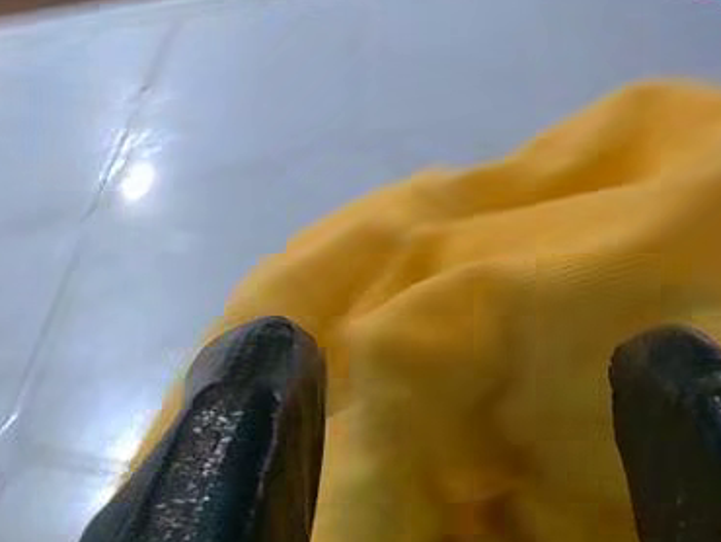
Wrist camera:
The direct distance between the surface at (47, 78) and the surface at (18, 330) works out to 206 millimeters.
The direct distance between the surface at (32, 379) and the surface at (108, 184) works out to 121 millimeters.
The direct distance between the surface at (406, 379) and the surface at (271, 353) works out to 46 millimeters.
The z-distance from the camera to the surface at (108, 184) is 356 millimeters.
